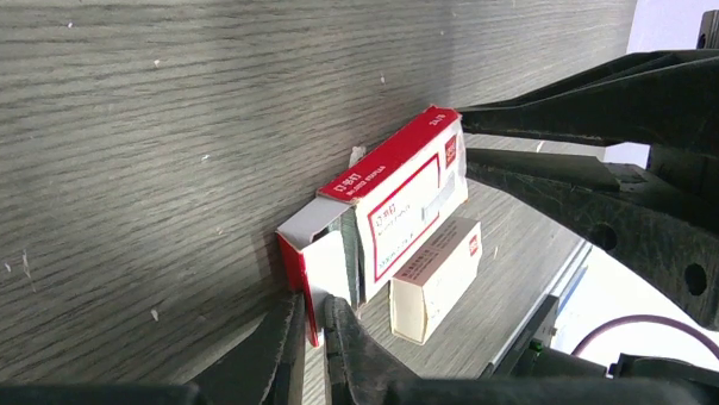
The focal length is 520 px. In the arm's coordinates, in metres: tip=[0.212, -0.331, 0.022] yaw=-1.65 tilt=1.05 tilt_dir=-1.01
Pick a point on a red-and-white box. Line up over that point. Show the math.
Red-and-white box: pixel (350, 238)
Where the gripper would land: (287, 295)
Offset right in the picture ≈ 0.012 m
Offset up in the picture ≈ 0.018 m
Picture right, in the arm's axes = (cos(yaw), sin(yaw)) = (cos(-1.65), sin(-1.65)) = (-0.079, -0.997)
Picture up, in the arm's axes = (-sin(yaw), cos(yaw)) = (0.997, -0.079)
Move = offset right · picture right + offset up · picture up = 0.012 · (-0.079, -0.997) + 0.018 · (0.997, -0.079) = (0.017, -0.013) m
Goal = tip + move = (0.212, -0.331) + (0.017, -0.013) = (0.229, -0.344) m
Distance to move = √(0.017² + (-0.013)²) = 0.021 m
Lined up to begin with (within 0.02 m)? 0.021 ≥ 0.02, so no
